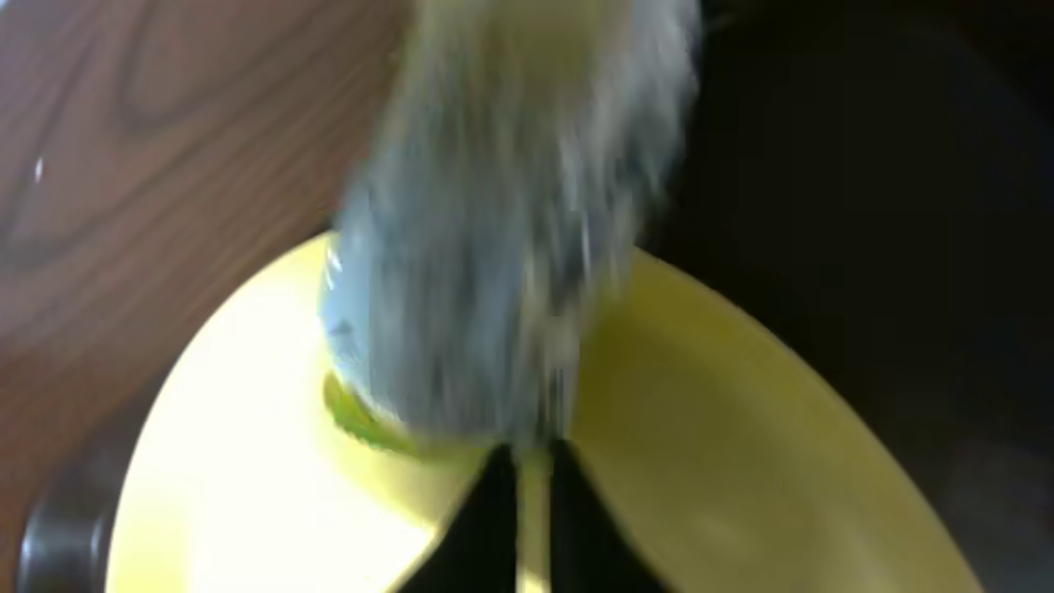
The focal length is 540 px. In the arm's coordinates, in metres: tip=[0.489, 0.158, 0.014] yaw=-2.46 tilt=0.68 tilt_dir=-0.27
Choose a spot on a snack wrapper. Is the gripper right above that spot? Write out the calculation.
Snack wrapper: at (493, 214)
Going straight down, the gripper lands at: (565, 466)
Gap right in the image ≈ -0.004 m
Gap up in the image ≈ 0.049 m
Image right, in the arm's axes = (cos(yaw), sin(yaw)) = (cos(-2.46), sin(-2.46)) = (-0.777, -0.630)
Image up, in the arm's axes = (-sin(yaw), cos(yaw)) = (0.630, -0.777)
Move = gap right × image right + gap up × image up = -0.004 × (-0.777, -0.630) + 0.049 × (0.630, -0.777) = (0.034, -0.036) m
Goal = tip + move = (0.489, 0.158) + (0.034, -0.036) = (0.523, 0.122) m
Length of the move = √(0.034² + (-0.036)²) = 0.050 m
Lined up (within 0.02 m)? 0.050 ≥ 0.02, so no
